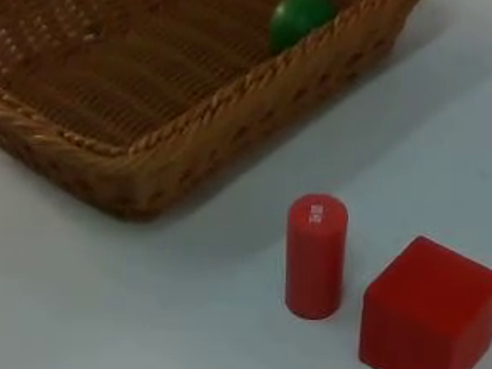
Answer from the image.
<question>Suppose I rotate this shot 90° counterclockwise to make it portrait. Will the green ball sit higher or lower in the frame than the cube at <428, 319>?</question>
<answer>lower</answer>
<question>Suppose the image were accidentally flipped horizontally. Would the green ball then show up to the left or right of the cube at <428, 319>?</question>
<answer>right</answer>
